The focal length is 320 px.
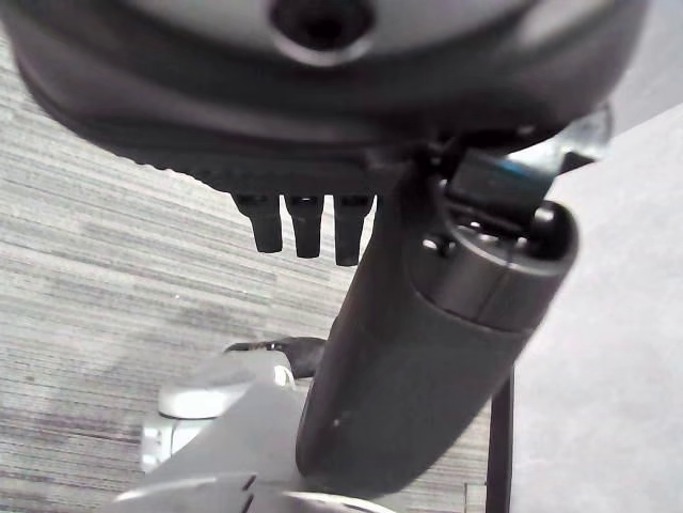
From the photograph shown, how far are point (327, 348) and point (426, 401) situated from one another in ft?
0.091

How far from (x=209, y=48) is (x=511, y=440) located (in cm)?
85.0

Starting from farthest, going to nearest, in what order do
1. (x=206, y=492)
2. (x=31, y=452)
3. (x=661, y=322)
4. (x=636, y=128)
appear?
1. (x=636, y=128)
2. (x=661, y=322)
3. (x=31, y=452)
4. (x=206, y=492)

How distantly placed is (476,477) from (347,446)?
2.656 feet

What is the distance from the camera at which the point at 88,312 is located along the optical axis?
50.2 cm

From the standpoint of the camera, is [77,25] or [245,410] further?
[245,410]

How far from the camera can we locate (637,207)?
1.940 ft

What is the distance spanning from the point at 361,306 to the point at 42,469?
63.0 cm

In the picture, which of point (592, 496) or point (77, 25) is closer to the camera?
point (77, 25)

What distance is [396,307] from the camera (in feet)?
0.199

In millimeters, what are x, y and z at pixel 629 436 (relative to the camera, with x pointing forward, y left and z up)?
(514, -454, -262)

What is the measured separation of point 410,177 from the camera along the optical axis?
0.200 feet

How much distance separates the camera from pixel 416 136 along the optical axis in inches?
2.10

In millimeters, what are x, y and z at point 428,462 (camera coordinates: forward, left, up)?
(83, -21, -48)

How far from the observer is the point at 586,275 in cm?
64.5

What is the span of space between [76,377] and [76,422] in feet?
0.208

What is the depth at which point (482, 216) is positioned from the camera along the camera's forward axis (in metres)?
0.056

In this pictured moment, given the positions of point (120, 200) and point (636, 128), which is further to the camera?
point (636, 128)

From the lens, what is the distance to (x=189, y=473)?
0.397 feet

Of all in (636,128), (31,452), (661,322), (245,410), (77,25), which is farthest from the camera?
(636,128)

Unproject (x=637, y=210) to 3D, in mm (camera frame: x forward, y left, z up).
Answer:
(591, -538, 114)

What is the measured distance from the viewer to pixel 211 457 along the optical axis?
0.132 metres

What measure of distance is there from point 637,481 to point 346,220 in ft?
2.181
